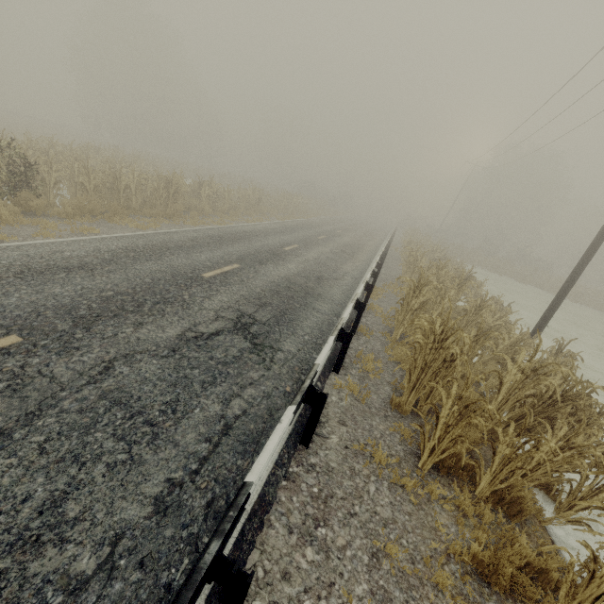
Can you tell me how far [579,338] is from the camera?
18078 mm

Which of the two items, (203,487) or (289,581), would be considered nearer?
(289,581)

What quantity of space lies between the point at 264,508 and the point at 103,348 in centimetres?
306

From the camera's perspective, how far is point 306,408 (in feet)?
14.8

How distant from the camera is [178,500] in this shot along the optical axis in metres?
2.80

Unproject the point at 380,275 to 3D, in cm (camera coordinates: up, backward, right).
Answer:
(133, -1497, 391)

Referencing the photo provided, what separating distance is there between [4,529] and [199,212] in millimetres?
16008

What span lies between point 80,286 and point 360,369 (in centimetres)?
555

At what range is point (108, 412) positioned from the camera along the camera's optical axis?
337 centimetres

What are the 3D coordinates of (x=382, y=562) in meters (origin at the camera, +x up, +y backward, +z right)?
(-2.57, -2.99, 0.80)

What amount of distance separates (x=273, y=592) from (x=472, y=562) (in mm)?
2171

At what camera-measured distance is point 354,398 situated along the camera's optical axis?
526 centimetres

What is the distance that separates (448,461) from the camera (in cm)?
413

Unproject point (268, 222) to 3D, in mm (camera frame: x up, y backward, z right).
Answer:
(5157, -19531, -2167)

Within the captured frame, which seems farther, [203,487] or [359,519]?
[359,519]

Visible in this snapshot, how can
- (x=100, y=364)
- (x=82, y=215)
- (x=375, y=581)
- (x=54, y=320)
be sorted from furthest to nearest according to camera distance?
(x=82, y=215) → (x=54, y=320) → (x=100, y=364) → (x=375, y=581)

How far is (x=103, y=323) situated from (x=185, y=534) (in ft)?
11.4

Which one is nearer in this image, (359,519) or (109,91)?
(359,519)

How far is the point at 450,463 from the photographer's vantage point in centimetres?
414

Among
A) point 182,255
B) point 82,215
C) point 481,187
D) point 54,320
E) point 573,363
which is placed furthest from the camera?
point 481,187
